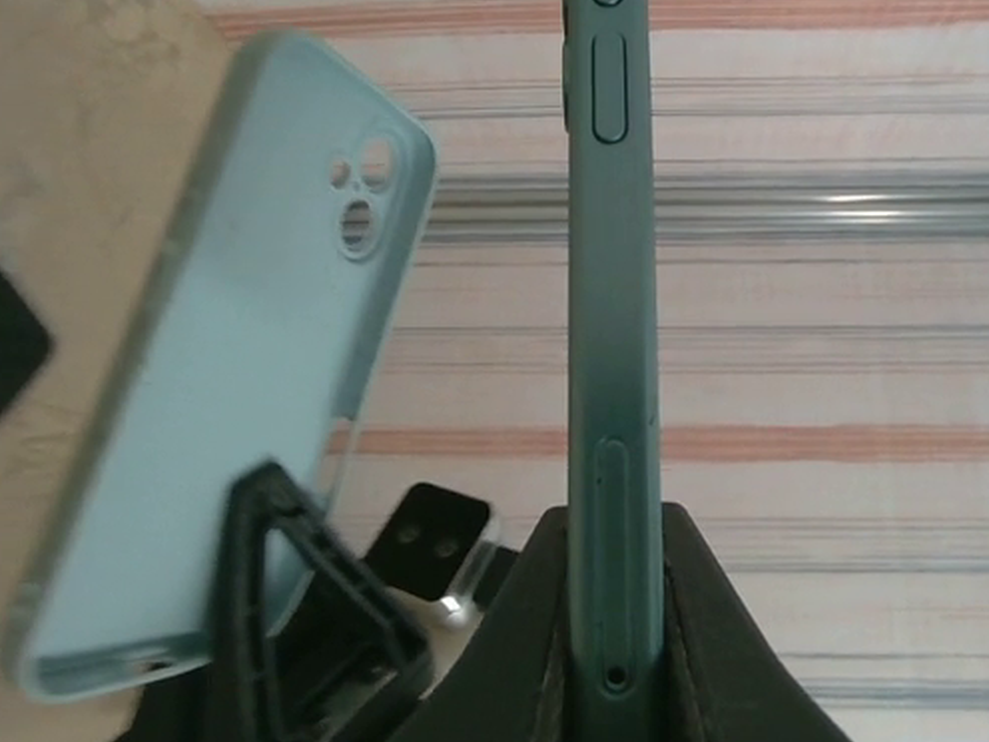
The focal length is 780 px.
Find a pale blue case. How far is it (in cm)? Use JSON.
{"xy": [256, 338], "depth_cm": 18.5}
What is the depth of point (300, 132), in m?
0.182
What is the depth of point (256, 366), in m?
0.187
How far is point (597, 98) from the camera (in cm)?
8.1
